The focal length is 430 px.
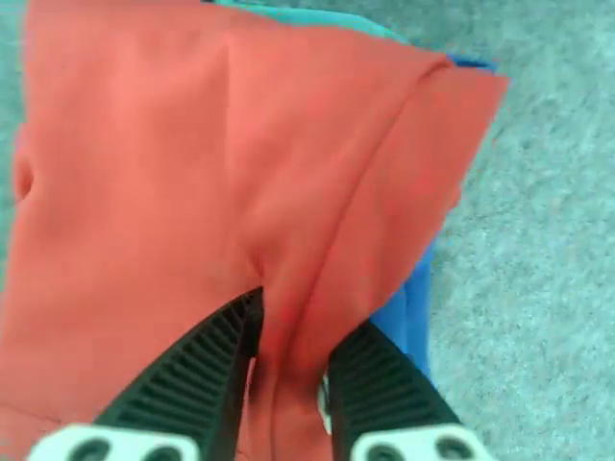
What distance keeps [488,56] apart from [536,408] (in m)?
0.195

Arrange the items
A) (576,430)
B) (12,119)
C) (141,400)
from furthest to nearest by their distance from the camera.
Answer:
(576,430) → (12,119) → (141,400)

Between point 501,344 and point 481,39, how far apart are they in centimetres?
15.7

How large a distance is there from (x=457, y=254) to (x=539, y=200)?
50 mm

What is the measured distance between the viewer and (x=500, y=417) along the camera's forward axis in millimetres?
247

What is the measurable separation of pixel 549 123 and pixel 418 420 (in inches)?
7.32

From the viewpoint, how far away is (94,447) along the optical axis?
71 millimetres

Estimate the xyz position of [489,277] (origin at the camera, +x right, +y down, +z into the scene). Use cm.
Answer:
(9.0, 2.4, 22.8)

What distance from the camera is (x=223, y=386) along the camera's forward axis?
0.297ft

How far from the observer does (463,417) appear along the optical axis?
0.799ft

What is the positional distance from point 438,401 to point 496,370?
0.176 metres

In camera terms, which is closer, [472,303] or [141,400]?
[141,400]

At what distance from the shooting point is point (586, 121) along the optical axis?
217 millimetres

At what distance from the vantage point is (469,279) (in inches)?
8.92

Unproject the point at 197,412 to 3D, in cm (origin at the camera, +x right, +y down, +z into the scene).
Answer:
(-2.3, 3.5, 8.3)

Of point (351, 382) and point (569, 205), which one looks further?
point (569, 205)

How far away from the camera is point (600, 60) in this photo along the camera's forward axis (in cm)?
21.1

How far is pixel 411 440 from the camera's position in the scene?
0.075 m

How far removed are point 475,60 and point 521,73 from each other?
0.027 meters

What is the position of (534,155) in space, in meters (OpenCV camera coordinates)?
(0.108, -0.038, 0.217)

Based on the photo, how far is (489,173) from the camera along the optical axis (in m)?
0.216

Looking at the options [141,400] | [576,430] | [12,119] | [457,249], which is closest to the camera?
[141,400]

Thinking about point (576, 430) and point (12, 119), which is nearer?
point (12, 119)
